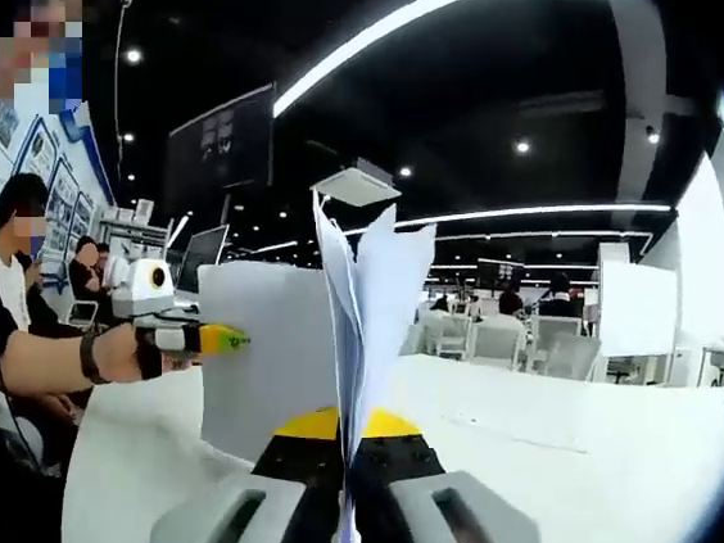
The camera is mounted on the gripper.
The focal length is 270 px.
(1) camera distance: the surface at (x=420, y=339) less than the surface at (x=542, y=284)? (Y/N)
Solution: Y
(2) Camera distance of the surface at (x=433, y=322), in meters? Reply in plain English.
Solution: The surface at (x=433, y=322) sits 3.62 m from the camera.
(3) what is distance of the surface at (x=417, y=358) to the camera
In meters, please. Reply in plain English.
Solution: Relative to the camera, the surface at (x=417, y=358) sits at a depth of 1.05 m.
